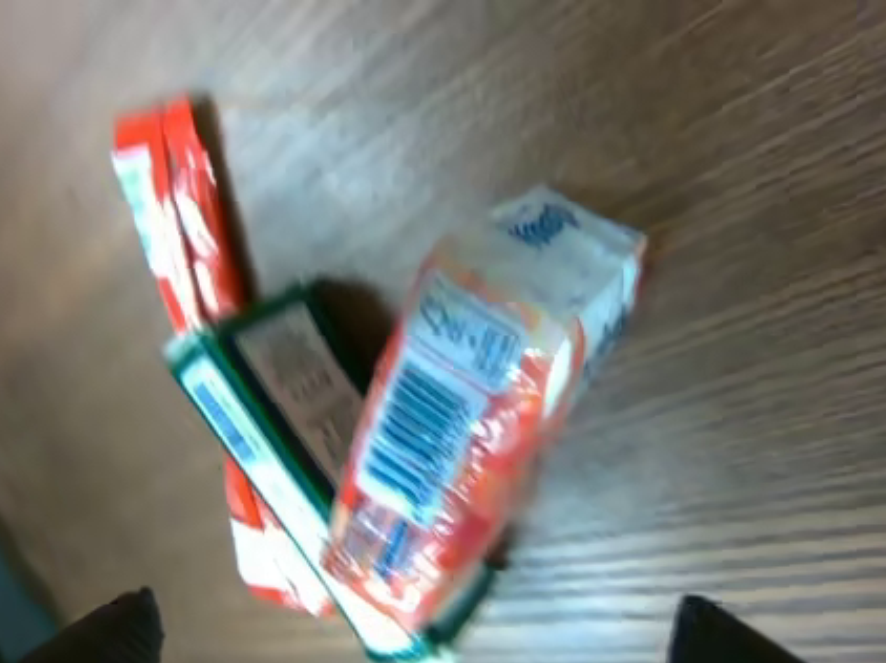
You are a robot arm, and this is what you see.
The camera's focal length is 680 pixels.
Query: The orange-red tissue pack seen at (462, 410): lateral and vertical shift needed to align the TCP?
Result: Right by 0.3 inches, then up by 0.9 inches.
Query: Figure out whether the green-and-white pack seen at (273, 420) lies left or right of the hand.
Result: Left.
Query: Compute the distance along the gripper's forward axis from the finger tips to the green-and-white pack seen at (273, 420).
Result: Around 2.6 inches.
